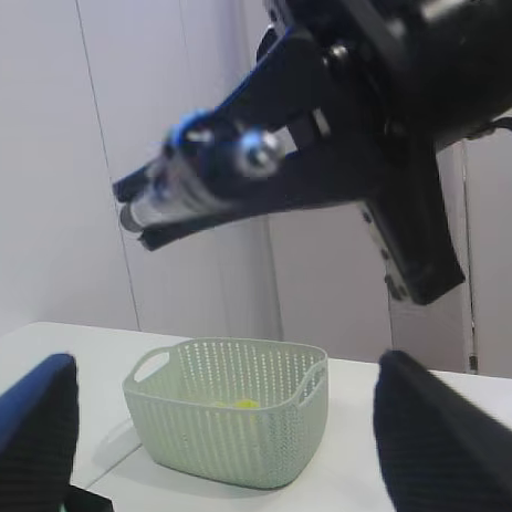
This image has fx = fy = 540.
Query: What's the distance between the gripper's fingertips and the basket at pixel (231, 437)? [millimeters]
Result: 417
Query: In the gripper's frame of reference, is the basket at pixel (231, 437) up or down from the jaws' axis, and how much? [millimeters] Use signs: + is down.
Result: 274
